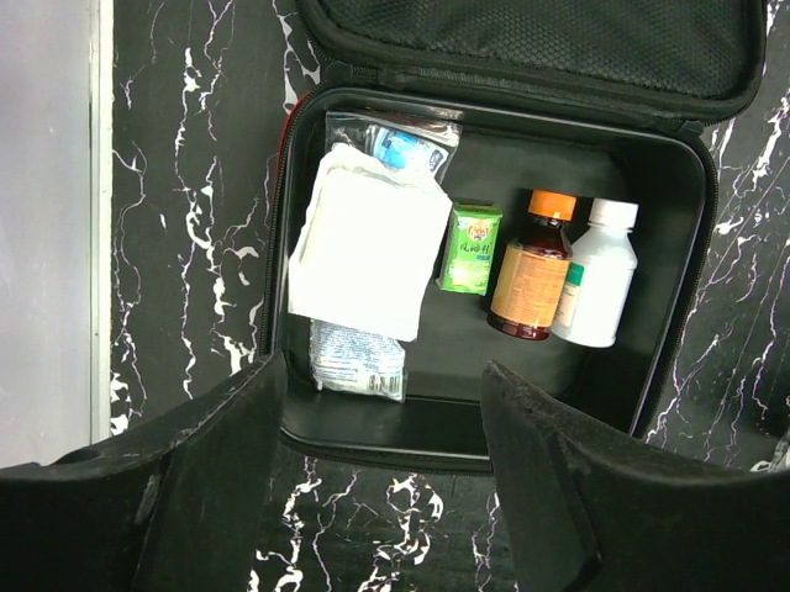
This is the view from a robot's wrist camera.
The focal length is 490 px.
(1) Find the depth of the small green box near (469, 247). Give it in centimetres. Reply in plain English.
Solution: Measured from the camera, the small green box is 33.1 centimeters away.
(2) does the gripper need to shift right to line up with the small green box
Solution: Yep.
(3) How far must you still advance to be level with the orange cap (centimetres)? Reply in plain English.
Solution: In the gripper's forward direction, the gap from the tips to the orange cap measures 17.0 centimeters.
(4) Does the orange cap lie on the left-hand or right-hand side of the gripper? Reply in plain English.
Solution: From the hand's current position, the orange cap is to the right.
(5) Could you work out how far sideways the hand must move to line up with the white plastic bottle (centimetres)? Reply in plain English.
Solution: To line the gripper up with the white plastic bottle, it needs to move 14.4 centimeters right.
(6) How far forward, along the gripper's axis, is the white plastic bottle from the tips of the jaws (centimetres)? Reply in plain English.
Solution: The along-axis distance from the fingertips to the white plastic bottle works out to 14.0 centimeters.
